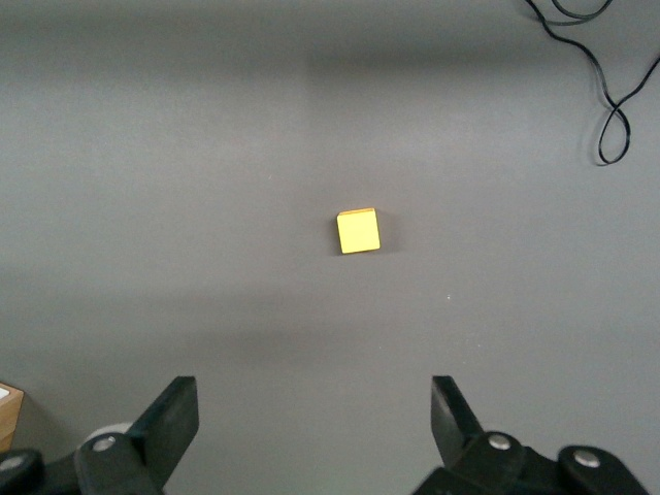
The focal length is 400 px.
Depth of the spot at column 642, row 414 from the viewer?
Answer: Roughly 589 mm
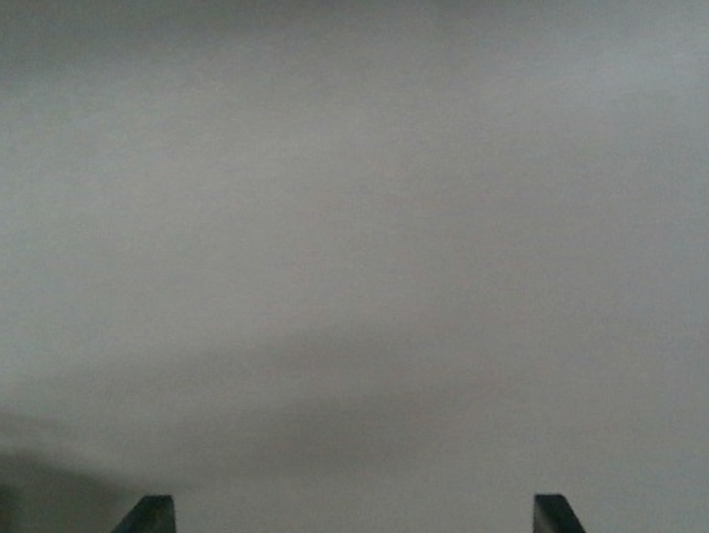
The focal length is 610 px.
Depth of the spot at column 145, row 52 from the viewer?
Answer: Roughly 511 mm
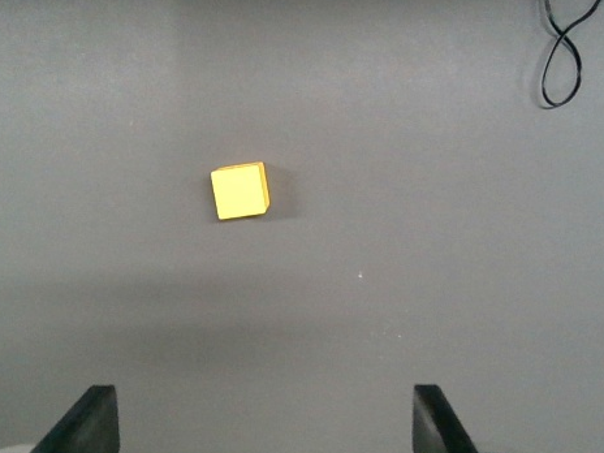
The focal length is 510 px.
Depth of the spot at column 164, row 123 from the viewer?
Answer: Roughly 553 mm
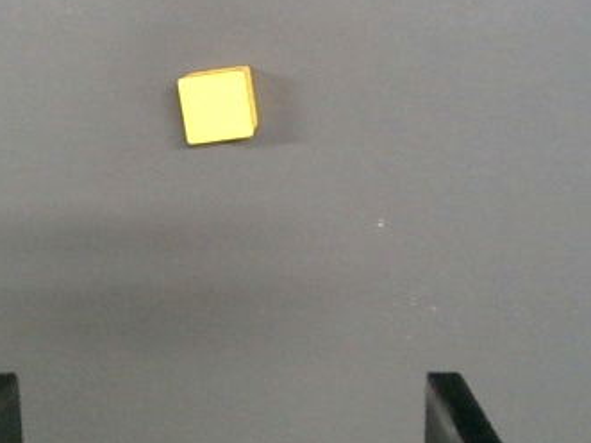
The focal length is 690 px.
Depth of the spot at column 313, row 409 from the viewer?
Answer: Roughly 632 mm
